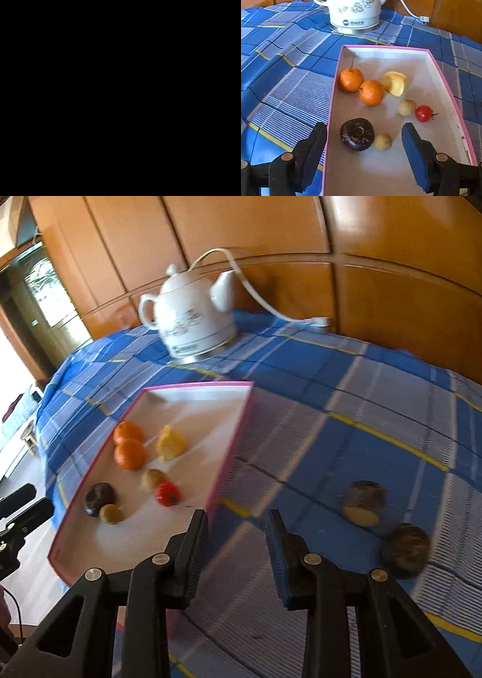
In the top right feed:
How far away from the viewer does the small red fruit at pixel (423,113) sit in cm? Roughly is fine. 22 cm
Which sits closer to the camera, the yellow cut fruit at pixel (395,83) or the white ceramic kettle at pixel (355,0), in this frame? the yellow cut fruit
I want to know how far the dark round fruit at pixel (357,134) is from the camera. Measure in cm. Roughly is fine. 19 cm
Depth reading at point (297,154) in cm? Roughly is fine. 8 cm
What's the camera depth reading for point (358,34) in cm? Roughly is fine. 41 cm
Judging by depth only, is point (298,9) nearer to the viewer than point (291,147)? nope
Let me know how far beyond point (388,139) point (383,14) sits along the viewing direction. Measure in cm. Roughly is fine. 33 cm
